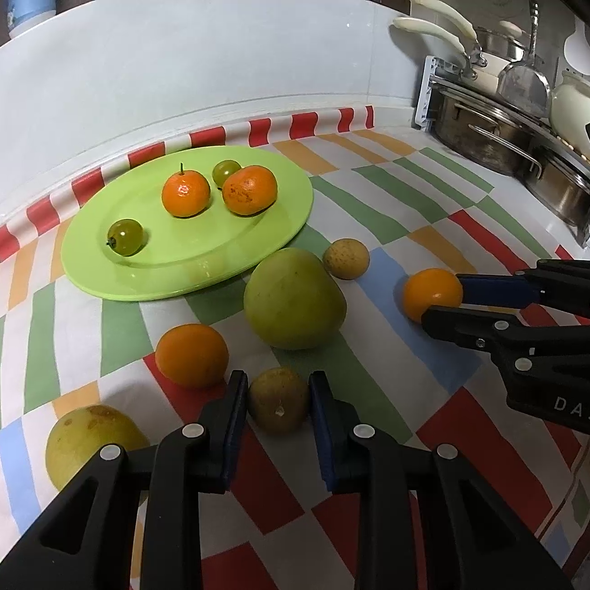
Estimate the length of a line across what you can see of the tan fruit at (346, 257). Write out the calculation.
True size: about 2.6 cm
Edge pixels: (346, 238), (346, 280)
Size in pixels = 280 - 238 = 42 px
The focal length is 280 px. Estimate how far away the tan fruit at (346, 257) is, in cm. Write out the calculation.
Depth = focal length * true size / size in pixels = 280 * 2.6 / 42 = 17.3 cm
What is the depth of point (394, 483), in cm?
5.4
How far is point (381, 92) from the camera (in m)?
0.35
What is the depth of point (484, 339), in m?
0.10
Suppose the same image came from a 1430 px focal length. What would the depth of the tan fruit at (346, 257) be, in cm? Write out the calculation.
Depth = focal length * true size / size in pixels = 1430 * 2.6 / 42 = 88.5 cm
